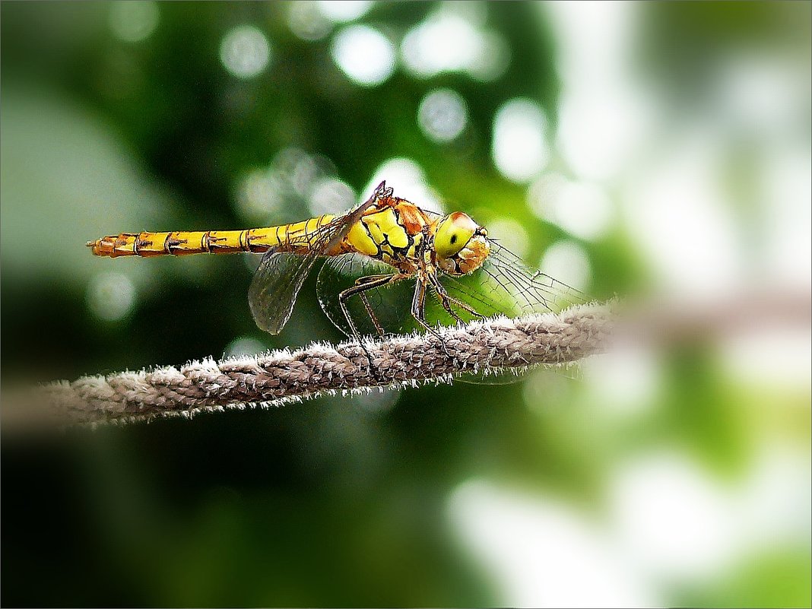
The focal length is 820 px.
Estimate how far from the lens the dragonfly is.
81 mm

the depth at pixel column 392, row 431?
90 mm

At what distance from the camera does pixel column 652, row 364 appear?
81 mm

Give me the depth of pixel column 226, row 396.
72 mm

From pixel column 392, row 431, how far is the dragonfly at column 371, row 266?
20 mm

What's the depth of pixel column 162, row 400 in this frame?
74 mm

